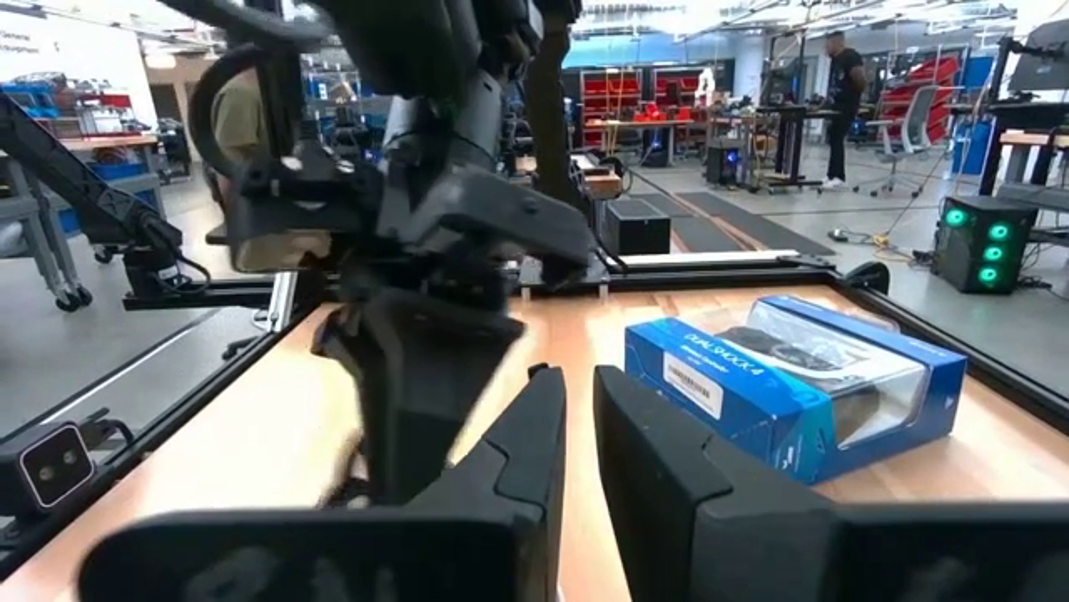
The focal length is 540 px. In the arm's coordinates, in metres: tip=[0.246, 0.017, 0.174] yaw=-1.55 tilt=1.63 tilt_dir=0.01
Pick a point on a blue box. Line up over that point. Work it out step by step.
Blue box: pixel (825, 392)
Going straight down, the gripper lands: below the picture
Offset right in the picture ≈ 0.184 m
Offset up in the picture ≈ 0.228 m
Picture right, in the arm's axes = (cos(yaw), sin(yaw)) = (cos(-1.55), sin(-1.55)) = (0.021, -1.000)
Picture up, in the arm's axes = (-sin(yaw), cos(yaw)) = (1.000, 0.021)
Move = offset right × picture right + offset up × picture up = 0.184 × (0.021, -1.000) + 0.228 × (1.000, 0.021) = (0.232, -0.179) m
Goal = tip + move = (0.246, 0.017) + (0.232, -0.179) = (0.478, -0.162) m
Length of the move = √(0.232² + (-0.179)²) = 0.293 m
Already lined up (within 0.02 m)? 0.293 ≥ 0.02, so no
